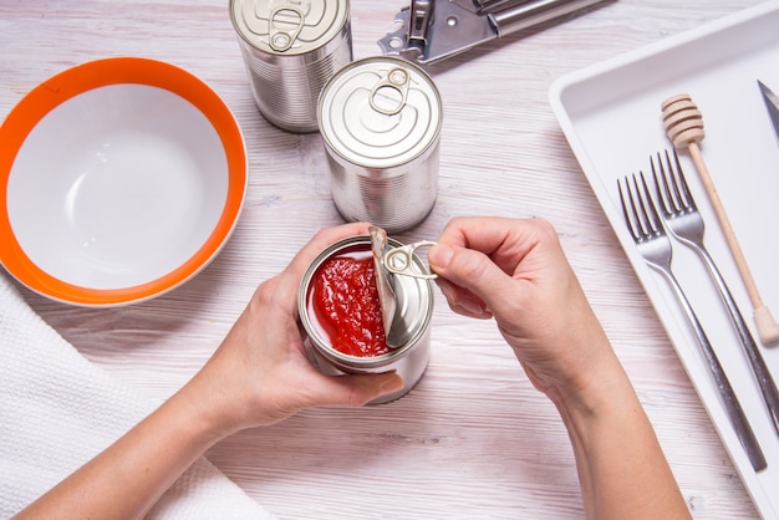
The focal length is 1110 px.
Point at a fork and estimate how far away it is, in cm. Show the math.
Pixel: (660, 260)
Opposite edges: (625, 178), (762, 467)
Size in pixels = sqrt((762 - 625)**2 + (467 - 178)**2) = 320 px
Real size ~ 20.3 cm
Depth = focal length * real size / size in pixels = 1110 * 20.3 / 320 = 70.4 cm
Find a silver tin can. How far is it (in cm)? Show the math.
Pixel: (382, 141)
Opposite edges: (375, 57), (390, 232)
Size in pixels = sqrt((390 - 375)**2 + (232 - 57)**2) = 176 px
Real size ~ 10.1 cm
Depth = focal length * real size / size in pixels = 1110 * 10.1 / 176 = 63.7 cm
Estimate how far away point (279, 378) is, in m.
0.635
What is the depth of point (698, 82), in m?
0.749
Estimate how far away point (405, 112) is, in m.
0.639
